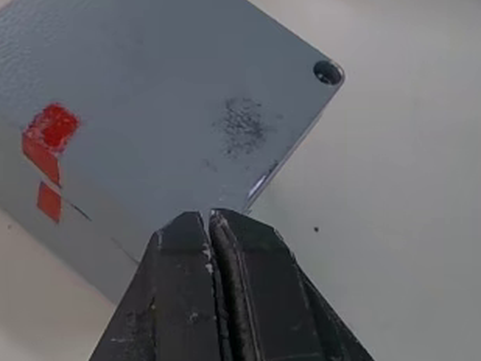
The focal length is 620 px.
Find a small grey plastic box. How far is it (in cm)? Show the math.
Position in the image: (117, 147)
Edges: (8, 2), (249, 205)
Size in pixels = sqrt((249 - 8)^2 + (205 - 2)^2) = 315 px
Physical size: about 7.7 cm
Distance from the camera = focal length * physical size / size in pixels = 620 * 7.7 / 315 = 15.2 cm
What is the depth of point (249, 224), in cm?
8.4
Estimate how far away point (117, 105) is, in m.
0.144
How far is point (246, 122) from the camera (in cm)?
14.8
